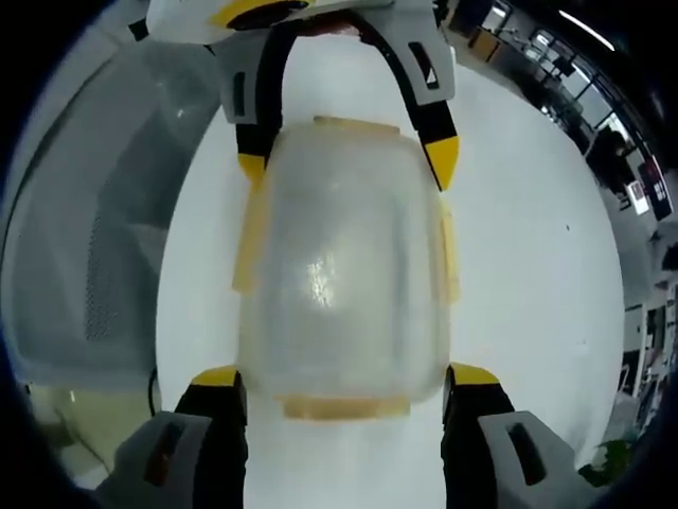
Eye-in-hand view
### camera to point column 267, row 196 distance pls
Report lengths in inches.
6 inches

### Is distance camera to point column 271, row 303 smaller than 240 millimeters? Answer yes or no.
yes

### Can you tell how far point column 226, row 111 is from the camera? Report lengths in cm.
10 centimeters

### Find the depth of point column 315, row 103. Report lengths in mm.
235 millimeters

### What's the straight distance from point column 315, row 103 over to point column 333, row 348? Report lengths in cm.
28 centimeters

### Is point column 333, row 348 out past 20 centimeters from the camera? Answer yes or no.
no

